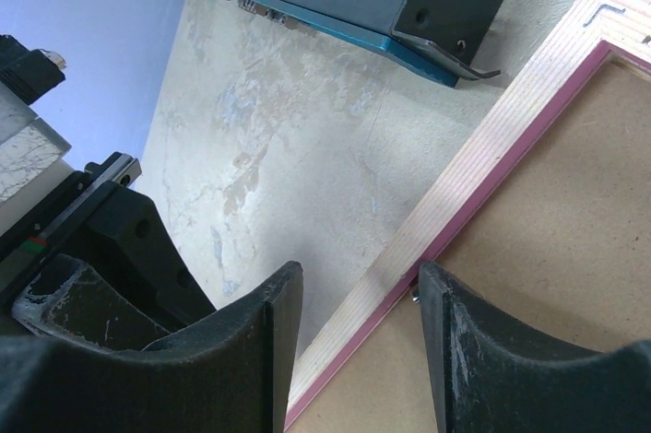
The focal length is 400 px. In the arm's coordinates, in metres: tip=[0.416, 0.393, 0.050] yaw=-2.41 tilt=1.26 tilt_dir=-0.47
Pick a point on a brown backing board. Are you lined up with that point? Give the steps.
Brown backing board: pixel (545, 252)
Going straight down, the gripper lands at: (394, 271)
Error right in the picture: about 0.056 m
Error up in the picture: about 0.004 m
Picture right, in the arm's axes = (cos(yaw), sin(yaw)) = (cos(-2.41), sin(-2.41)) = (-0.744, -0.668)
Picture up, in the arm's axes = (-sin(yaw), cos(yaw)) = (0.668, -0.744)
Move = error right * picture right + error up * picture up = 0.056 * (-0.744, -0.668) + 0.004 * (0.668, -0.744) = (-0.039, -0.040) m
Target = tip + move = (0.416, 0.393) + (-0.039, -0.040) = (0.377, 0.353) m
Distance to move = sqrt((-0.039)^2 + (-0.040)^2) = 0.056 m
Lined up (within 0.02 m)? 0.056 >= 0.02, so no
